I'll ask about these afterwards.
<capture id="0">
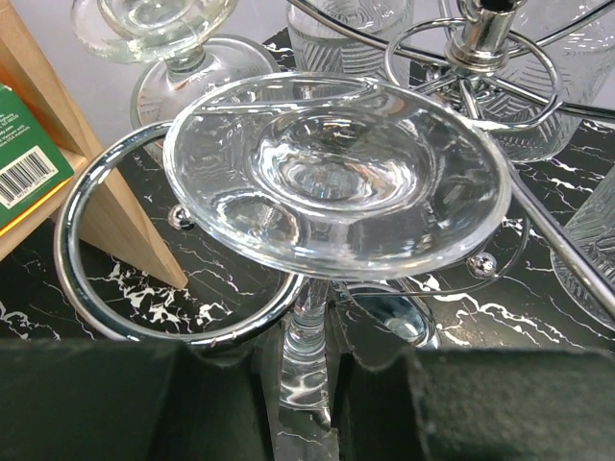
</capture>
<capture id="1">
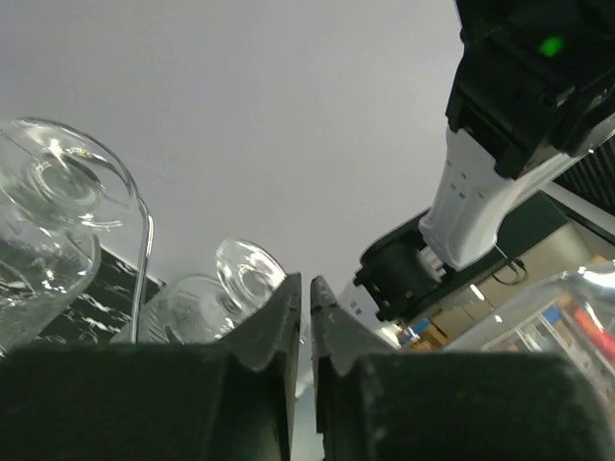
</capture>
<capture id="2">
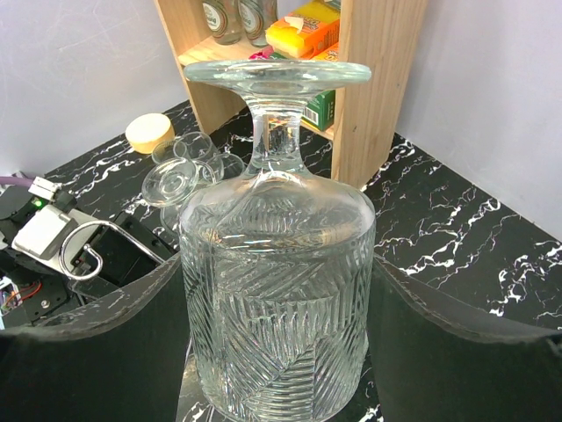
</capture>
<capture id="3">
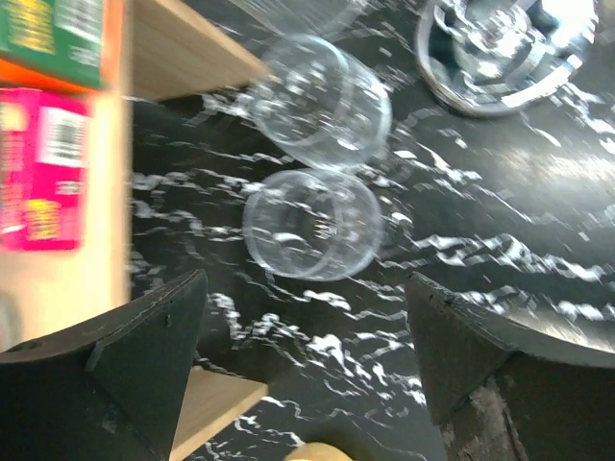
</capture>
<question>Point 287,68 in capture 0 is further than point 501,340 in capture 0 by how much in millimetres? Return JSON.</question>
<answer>{"result_mm": 289}</answer>
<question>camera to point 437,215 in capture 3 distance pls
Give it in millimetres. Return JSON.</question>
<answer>{"result_mm": 371}</answer>
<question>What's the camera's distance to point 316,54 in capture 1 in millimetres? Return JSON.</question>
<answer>{"result_mm": 624}</answer>
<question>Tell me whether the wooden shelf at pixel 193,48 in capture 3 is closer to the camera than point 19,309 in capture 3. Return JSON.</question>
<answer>{"result": false}</answer>
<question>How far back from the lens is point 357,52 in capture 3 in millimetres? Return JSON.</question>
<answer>{"result_mm": 404}</answer>
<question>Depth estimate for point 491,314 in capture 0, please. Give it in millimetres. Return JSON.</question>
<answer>{"result_mm": 407}</answer>
